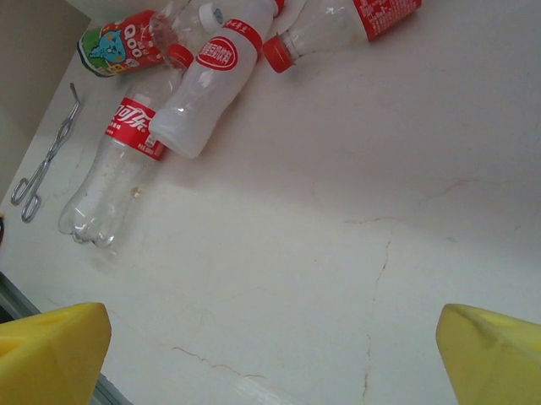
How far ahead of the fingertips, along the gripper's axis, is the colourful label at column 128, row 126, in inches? Estimated 10.8 inches.
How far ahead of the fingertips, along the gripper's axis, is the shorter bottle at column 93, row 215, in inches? Estimated 9.3 inches.
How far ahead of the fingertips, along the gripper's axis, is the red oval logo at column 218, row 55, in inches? Estimated 10.8 inches.
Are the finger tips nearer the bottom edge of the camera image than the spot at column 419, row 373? No.
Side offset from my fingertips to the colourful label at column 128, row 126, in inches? For the colourful label at column 128, row 126: 5.9 inches to the left.
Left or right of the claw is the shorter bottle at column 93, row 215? It's left for the shorter bottle at column 93, row 215.
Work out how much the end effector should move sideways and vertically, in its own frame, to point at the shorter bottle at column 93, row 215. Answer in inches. Aligning the claw with the shorter bottle at column 93, row 215 in the gripper's frame takes 7.5 inches to the left and 3.9 inches down.
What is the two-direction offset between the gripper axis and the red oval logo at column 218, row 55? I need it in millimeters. The alignment correction needed for the red oval logo at column 218, row 55 in gripper coordinates is 52 millimeters to the left and 56 millimeters up.
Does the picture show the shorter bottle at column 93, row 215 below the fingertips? No.
